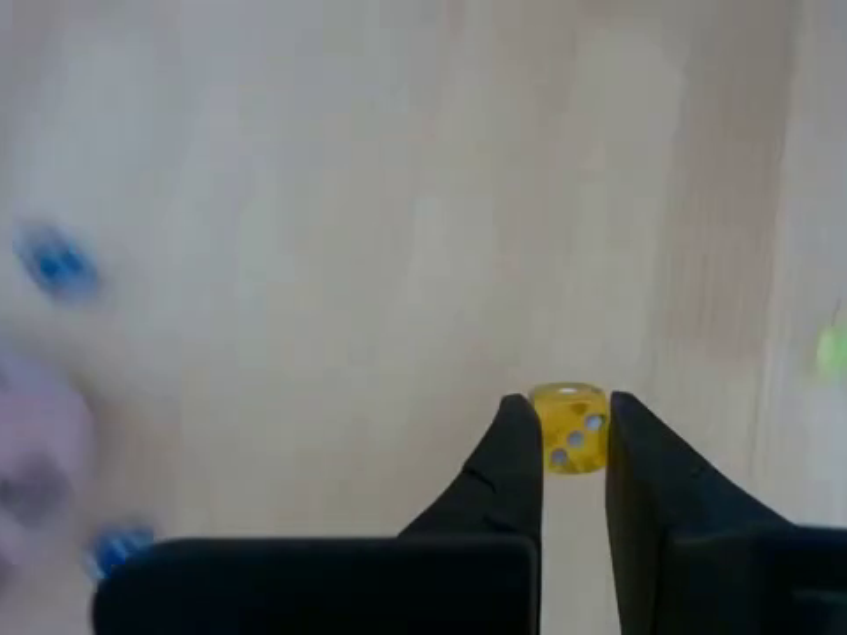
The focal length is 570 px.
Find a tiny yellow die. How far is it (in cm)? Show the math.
Location: (570, 429)
Endpoints: (542, 428), (607, 428)
Apparent size = 607 - 542 = 65 px
Physical size: about 1.1 cm
Distance from the camera = focal length * physical size / apparent size = 570 * 1.1 / 65 = 9.6 cm
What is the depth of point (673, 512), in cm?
6.4
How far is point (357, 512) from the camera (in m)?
0.203
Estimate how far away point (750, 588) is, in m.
0.041
